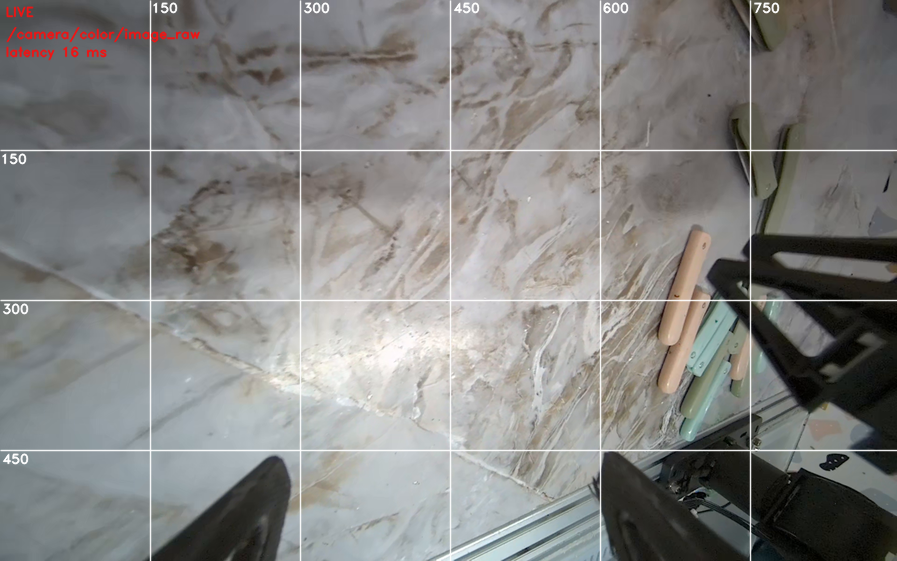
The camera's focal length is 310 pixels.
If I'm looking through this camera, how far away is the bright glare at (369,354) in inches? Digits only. 7.3
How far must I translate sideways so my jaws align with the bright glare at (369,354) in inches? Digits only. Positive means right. -1.7
